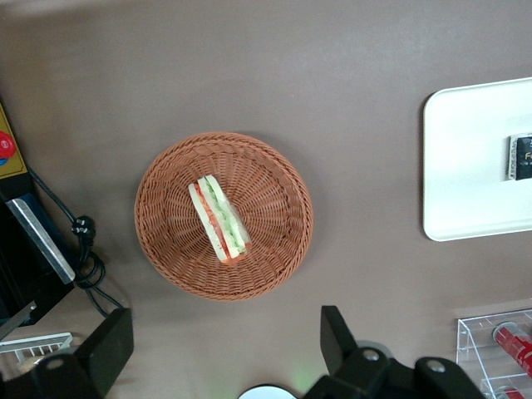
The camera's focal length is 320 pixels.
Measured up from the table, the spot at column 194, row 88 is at 0.0 in.
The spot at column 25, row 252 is 3.4 in above the table.
